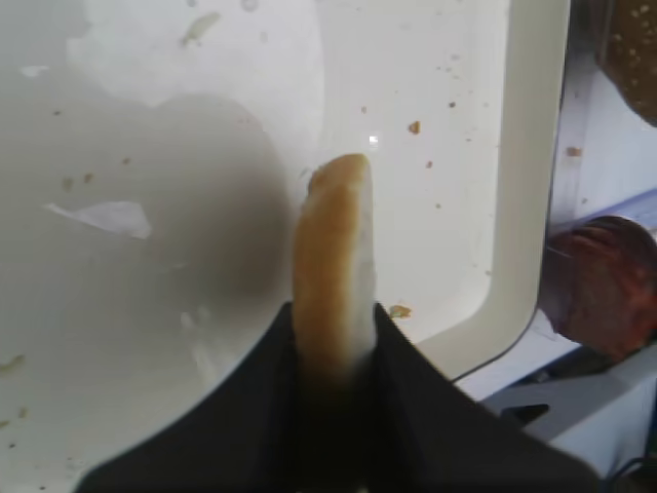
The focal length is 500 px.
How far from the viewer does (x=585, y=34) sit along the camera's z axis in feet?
0.694

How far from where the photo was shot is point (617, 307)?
23.6cm

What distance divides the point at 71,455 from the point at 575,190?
0.787ft

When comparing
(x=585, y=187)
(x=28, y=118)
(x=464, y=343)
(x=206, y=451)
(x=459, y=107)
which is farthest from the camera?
(x=585, y=187)

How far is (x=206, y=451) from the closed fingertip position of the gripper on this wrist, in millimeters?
63

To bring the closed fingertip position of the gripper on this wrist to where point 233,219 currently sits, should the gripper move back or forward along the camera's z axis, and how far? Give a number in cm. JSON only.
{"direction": "forward", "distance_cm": 6.5}

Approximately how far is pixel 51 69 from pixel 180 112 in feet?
0.122

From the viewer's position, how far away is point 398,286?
240 mm

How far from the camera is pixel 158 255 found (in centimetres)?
17.7

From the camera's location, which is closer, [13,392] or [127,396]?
[13,392]

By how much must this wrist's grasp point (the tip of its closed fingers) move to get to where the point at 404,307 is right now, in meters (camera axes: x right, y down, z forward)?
(0.036, 0.014, 0.126)

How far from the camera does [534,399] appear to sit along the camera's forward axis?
420mm

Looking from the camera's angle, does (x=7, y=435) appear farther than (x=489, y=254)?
No

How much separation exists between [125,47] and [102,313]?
0.290 ft

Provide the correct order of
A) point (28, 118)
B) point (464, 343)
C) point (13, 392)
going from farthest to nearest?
point (464, 343) > point (13, 392) > point (28, 118)

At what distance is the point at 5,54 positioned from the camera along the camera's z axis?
13.8 centimetres

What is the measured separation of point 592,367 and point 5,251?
15.29 inches

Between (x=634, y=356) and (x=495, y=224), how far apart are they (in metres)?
0.216

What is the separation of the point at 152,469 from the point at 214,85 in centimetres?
13.4

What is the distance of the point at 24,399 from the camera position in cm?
17.1

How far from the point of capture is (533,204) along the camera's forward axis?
0.790ft

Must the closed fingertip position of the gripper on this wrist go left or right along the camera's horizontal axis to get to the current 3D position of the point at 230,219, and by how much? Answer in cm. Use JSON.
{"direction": "left", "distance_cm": 3.8}

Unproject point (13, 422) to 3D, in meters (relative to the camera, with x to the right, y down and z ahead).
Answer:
(-0.108, 0.068, 0.172)

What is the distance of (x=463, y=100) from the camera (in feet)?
0.720

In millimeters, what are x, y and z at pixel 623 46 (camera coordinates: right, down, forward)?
(116, -70, 201)

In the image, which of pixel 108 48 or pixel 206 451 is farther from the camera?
pixel 108 48

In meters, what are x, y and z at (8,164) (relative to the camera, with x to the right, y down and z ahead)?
(-0.093, -0.017, 0.147)
